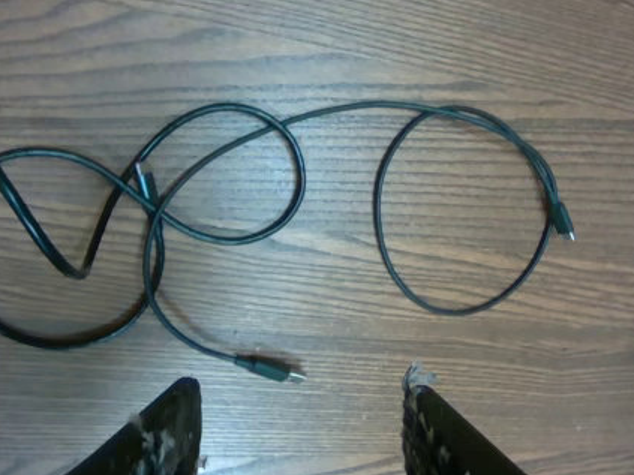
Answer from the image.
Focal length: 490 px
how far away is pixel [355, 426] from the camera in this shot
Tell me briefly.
Estimated at 35.9 centimeters.
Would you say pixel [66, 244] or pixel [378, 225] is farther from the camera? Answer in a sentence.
Pixel [378, 225], it's more distant.
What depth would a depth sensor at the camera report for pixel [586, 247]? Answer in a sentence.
The depth is 39.3 centimeters.
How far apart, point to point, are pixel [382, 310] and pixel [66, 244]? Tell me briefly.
Close to 21.4 centimeters.
